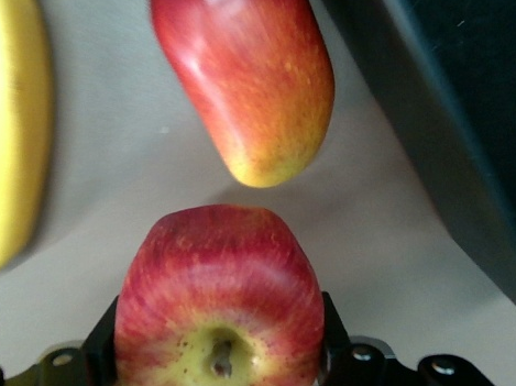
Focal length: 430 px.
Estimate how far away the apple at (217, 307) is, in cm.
13.2
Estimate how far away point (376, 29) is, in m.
0.14
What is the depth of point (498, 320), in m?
0.24
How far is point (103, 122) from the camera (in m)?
0.21
